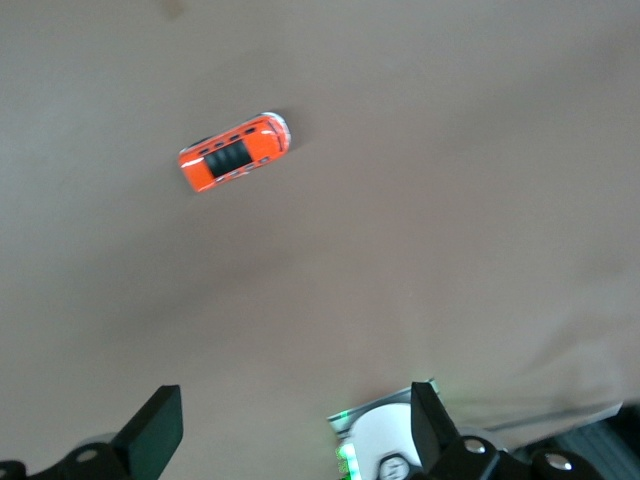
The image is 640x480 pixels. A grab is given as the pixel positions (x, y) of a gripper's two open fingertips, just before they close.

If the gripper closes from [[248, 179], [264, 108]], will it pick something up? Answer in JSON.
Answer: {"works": true}

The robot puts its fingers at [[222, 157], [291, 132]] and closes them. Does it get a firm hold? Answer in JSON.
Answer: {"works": false, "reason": "finger_hits_object"}

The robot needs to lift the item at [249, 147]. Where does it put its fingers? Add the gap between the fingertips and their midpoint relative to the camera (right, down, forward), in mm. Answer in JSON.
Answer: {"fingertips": [[224, 121], [252, 177]], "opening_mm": 69, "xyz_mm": [-96, -107, 439]}

